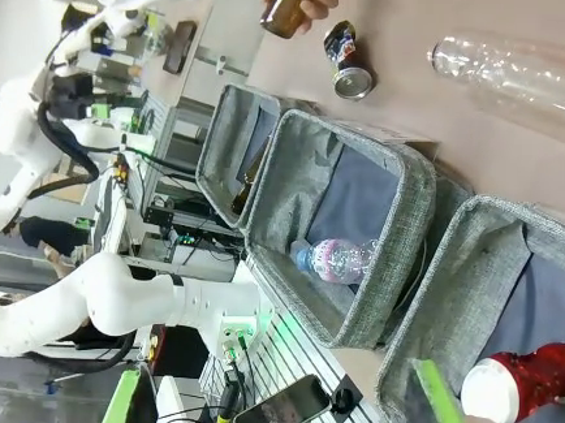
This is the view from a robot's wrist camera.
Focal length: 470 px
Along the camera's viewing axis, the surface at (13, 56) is 452.3 cm out.
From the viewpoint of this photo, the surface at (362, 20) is 71.9 cm away.
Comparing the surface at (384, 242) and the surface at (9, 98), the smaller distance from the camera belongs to the surface at (384, 242).
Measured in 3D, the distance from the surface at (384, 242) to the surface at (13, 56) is 544.0 cm.
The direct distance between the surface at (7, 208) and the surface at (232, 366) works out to 63.2 cm.
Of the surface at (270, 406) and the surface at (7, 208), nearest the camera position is the surface at (270, 406).
